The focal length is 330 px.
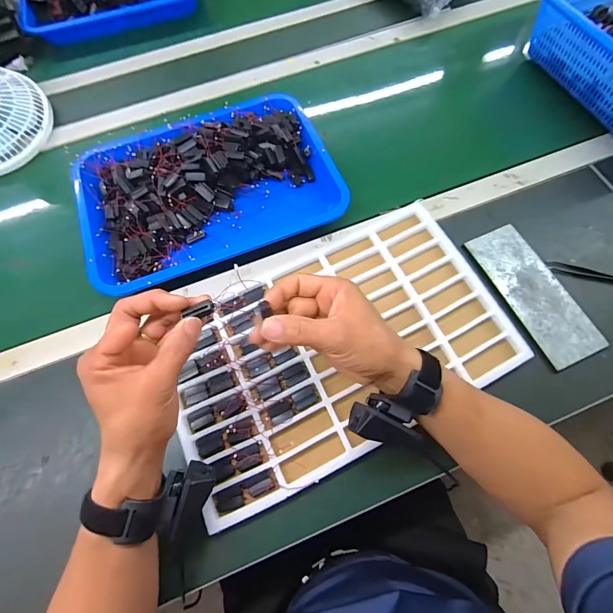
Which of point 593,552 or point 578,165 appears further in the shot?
point 578,165

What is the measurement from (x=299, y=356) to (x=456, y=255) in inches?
9.74

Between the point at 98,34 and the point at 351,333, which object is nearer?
the point at 351,333

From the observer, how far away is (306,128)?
19.93 inches

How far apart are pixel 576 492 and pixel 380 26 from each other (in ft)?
2.637

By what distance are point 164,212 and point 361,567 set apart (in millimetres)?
539

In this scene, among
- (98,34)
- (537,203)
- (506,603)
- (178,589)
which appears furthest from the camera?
(506,603)

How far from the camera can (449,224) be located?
18.94 inches

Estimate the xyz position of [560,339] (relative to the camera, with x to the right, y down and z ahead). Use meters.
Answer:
(0.316, 0.041, 0.411)

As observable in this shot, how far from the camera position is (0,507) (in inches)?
14.60

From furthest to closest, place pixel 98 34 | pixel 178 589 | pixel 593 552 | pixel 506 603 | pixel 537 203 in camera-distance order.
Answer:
1. pixel 506 603
2. pixel 98 34
3. pixel 537 203
4. pixel 178 589
5. pixel 593 552

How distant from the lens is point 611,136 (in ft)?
1.688

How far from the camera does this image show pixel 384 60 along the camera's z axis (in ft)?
2.153

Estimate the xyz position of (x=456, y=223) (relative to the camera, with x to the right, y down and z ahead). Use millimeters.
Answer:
(219, -122, 482)

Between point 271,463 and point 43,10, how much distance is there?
0.962 m

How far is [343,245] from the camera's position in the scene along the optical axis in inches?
18.38

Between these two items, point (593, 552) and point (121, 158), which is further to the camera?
point (121, 158)

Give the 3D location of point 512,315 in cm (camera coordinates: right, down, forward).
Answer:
(26.5, 1.2, 42.5)

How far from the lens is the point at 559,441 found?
316 mm

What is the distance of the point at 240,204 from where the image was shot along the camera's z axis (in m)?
0.517

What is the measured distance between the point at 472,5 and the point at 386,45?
182 mm

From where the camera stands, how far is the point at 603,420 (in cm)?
110.1

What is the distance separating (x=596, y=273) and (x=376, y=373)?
0.385 meters
